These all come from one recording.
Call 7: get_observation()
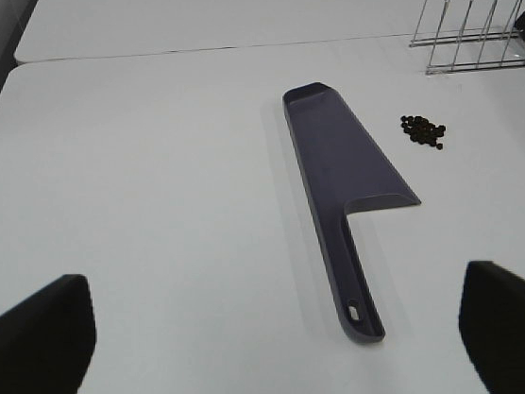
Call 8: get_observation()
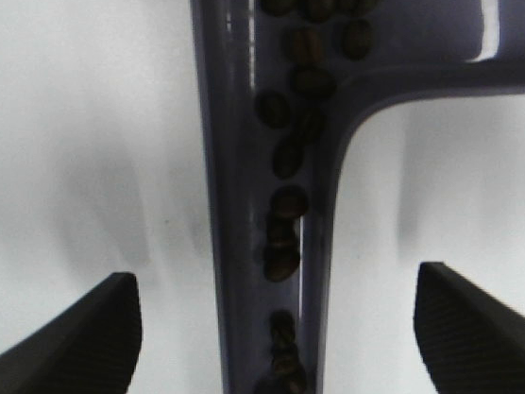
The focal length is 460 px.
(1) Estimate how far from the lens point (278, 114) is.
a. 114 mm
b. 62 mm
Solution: a.
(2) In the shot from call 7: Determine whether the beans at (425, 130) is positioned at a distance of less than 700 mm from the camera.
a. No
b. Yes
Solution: b.
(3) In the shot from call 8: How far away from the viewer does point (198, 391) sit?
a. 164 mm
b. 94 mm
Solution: a.
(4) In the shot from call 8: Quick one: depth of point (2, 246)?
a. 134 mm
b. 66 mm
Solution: a.
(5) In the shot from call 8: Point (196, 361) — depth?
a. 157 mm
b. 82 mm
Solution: a.
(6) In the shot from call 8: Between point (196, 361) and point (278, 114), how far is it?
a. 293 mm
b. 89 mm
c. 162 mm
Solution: b.
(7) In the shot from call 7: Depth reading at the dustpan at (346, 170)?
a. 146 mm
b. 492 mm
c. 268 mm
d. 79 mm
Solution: b.
